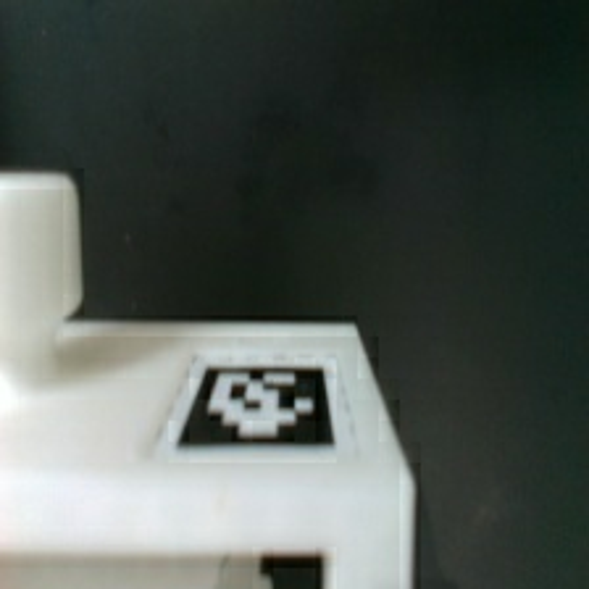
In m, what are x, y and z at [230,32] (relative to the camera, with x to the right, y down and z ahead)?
(-0.020, -0.042, 0.120)

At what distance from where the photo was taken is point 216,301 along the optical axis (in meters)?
0.134

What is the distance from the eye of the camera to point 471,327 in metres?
0.130

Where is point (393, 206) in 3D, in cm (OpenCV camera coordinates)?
(2.9, -1.4, 12.6)

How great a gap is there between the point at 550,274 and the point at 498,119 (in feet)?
0.105

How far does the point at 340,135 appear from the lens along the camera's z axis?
0.123 m

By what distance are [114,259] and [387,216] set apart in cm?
8.7

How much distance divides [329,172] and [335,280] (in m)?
0.019

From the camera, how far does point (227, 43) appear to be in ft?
0.397

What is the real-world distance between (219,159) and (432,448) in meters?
0.086

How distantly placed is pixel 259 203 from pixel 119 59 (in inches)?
1.86

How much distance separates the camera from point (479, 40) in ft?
0.383

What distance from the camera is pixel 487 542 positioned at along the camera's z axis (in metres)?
0.142

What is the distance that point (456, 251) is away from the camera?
0.415 ft

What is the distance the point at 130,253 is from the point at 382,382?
8.4cm

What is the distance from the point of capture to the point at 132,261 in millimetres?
134

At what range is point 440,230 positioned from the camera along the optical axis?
0.126 meters

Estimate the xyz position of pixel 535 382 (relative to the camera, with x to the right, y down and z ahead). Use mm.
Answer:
(75, 16, 132)
